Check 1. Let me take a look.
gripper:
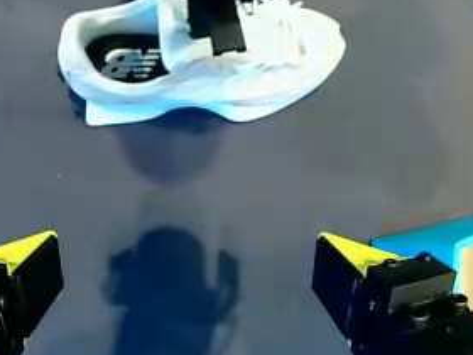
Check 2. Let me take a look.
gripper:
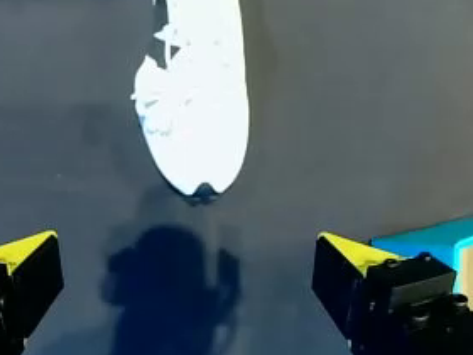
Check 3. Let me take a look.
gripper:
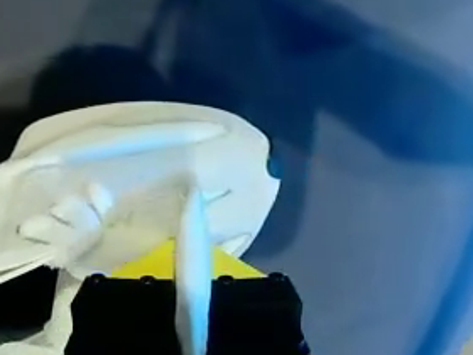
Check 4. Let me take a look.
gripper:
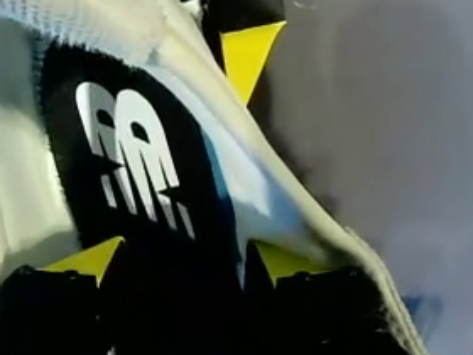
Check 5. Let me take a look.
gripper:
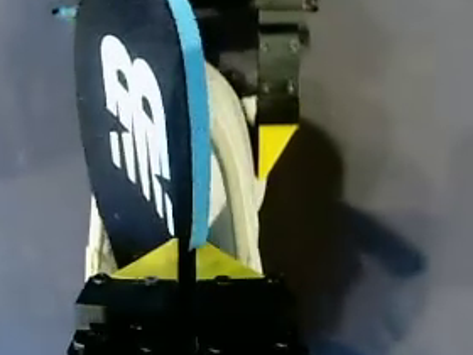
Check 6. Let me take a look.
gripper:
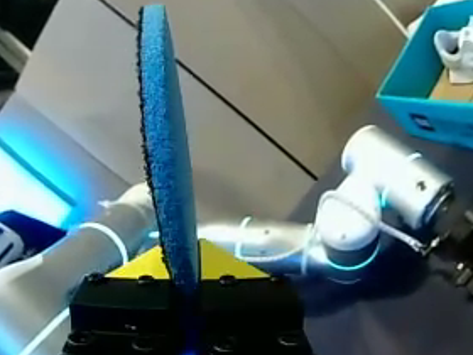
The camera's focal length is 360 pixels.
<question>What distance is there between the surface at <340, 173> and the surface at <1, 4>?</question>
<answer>That's roughly 462.6 centimetres.</answer>
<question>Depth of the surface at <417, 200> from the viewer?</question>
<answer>The surface at <417, 200> sits about 47.2 centimetres away.</answer>
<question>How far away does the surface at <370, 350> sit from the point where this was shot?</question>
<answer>The camera is 54.3 centimetres from the surface at <370, 350>.</answer>
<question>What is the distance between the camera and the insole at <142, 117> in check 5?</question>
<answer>9.6 centimetres.</answer>
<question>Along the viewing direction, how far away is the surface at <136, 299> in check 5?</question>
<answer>Roughly 8.1 centimetres from the viewpoint.</answer>
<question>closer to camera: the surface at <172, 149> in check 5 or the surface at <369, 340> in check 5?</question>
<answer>The surface at <172, 149> in check 5, I think.</answer>
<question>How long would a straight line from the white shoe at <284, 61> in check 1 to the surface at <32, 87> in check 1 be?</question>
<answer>They're about 26.9 centimetres apart.</answer>
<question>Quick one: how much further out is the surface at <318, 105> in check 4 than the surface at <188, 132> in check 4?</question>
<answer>5.6 centimetres.</answer>
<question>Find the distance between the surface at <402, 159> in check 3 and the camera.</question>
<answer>28.4 centimetres or so.</answer>
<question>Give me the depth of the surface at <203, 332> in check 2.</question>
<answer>34.6 centimetres from the camera.</answer>
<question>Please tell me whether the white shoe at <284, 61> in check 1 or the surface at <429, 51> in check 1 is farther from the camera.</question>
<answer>That's the surface at <429, 51> in check 1.</answer>
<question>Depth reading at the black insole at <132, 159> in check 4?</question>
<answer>Roughly 10.6 centimetres.</answer>
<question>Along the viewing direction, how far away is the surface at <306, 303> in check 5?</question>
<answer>It's about 23.8 centimetres away.</answer>
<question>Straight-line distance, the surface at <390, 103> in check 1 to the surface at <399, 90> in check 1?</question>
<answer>Just about 2.5 centimetres.</answer>
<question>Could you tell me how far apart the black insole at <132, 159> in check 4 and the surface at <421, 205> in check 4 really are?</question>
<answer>They're about 15.7 centimetres apart.</answer>
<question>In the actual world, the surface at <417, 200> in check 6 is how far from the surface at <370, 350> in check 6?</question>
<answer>Estimated: 27.8 centimetres.</answer>
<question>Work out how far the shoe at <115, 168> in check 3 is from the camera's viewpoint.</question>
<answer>It's roughly 11.5 centimetres from the lens.</answer>
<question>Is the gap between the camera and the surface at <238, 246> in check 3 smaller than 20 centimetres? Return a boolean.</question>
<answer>True</answer>
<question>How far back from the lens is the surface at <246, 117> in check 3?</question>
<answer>Depth: 21.0 centimetres.</answer>
